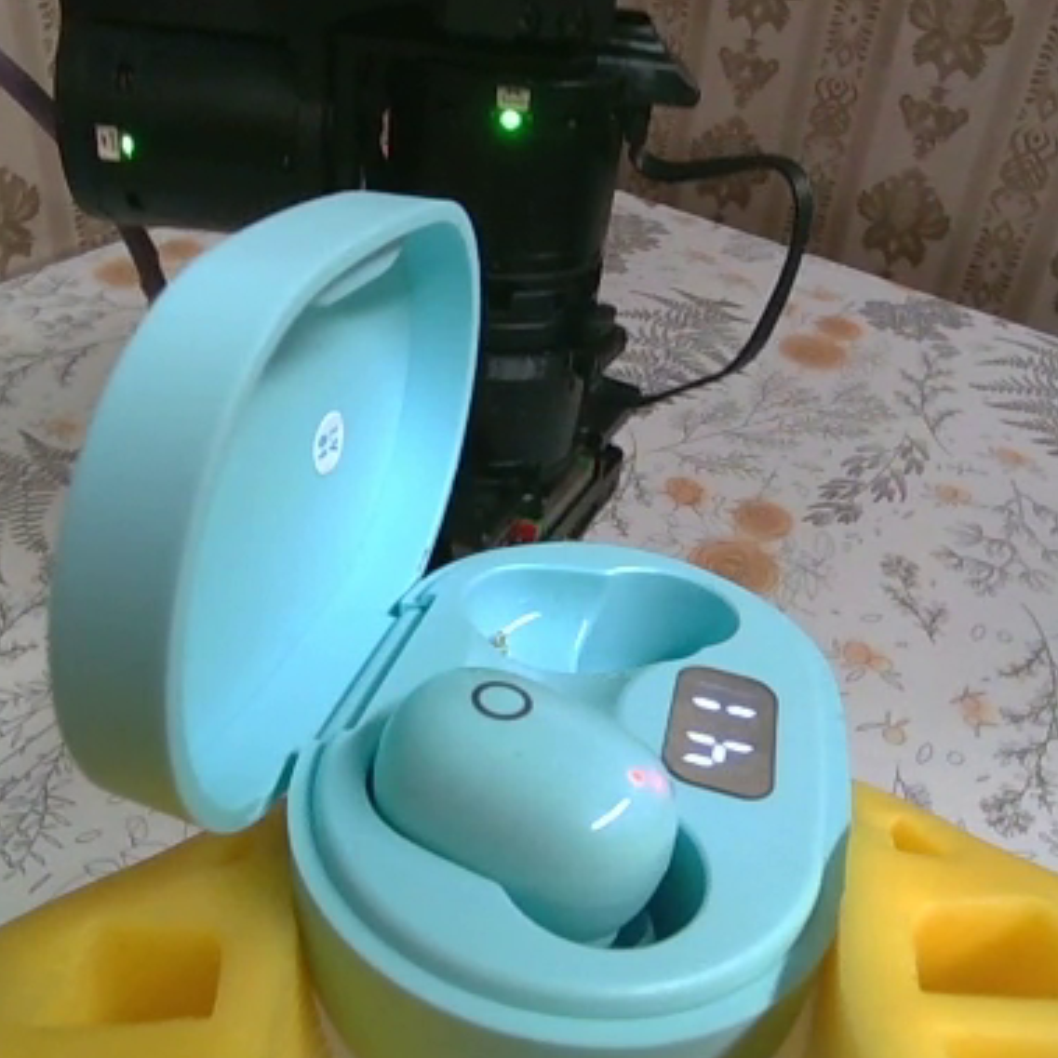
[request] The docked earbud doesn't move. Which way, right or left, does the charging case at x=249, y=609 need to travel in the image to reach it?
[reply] right
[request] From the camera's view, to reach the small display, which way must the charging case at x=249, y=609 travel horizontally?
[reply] right
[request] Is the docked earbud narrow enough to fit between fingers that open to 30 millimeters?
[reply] yes
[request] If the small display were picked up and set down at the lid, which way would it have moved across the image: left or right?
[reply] left
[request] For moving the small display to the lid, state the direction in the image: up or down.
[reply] up
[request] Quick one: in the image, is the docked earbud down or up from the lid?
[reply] down
